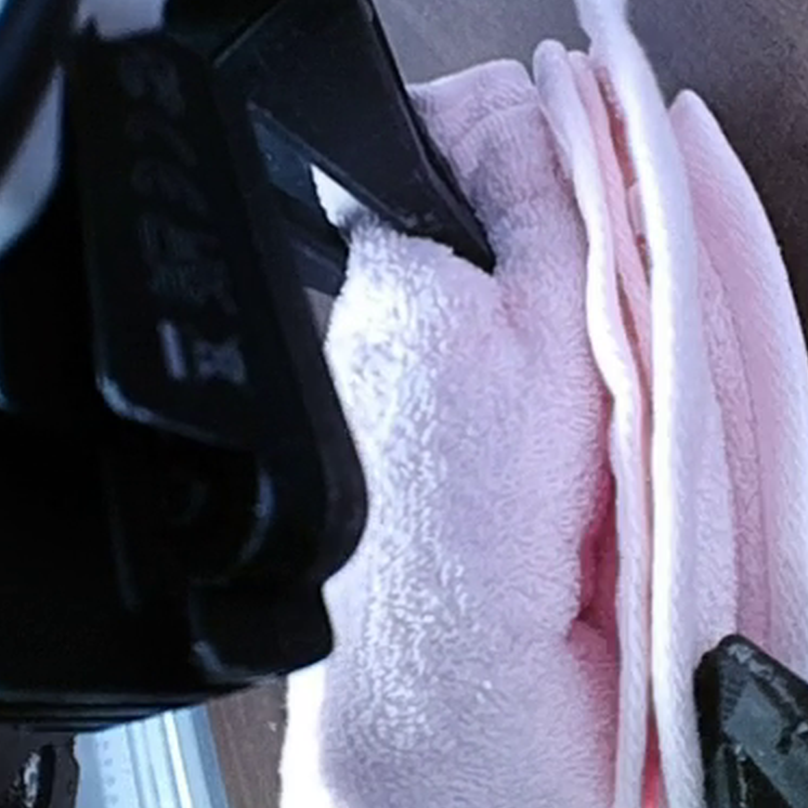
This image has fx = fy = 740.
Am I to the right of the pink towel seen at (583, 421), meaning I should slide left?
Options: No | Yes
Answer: No
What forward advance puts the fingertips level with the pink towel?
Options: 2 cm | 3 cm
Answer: 3 cm
